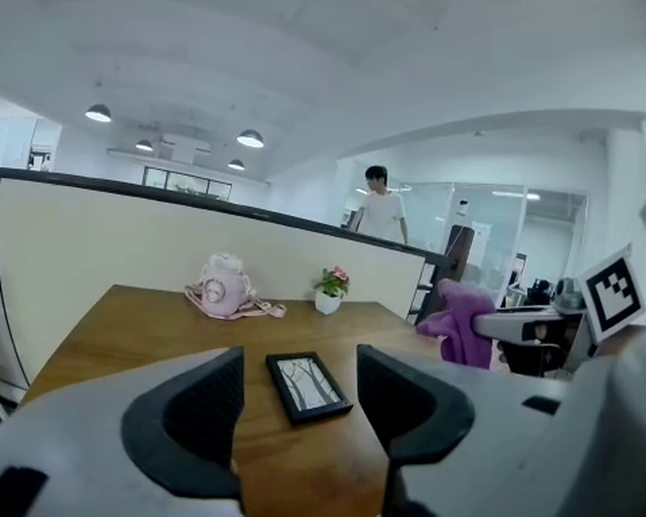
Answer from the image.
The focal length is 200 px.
The depth of the spot at (294, 374) is 0.35 m.
The spot at (282, 101) appears at a camera distance of 3.45 m.
A straight line from the spot at (282, 101) to the spot at (294, 374) would be 4.67 m long.
Between the spot at (426, 193) and the spot at (278, 199), the distance is 3.44 m.
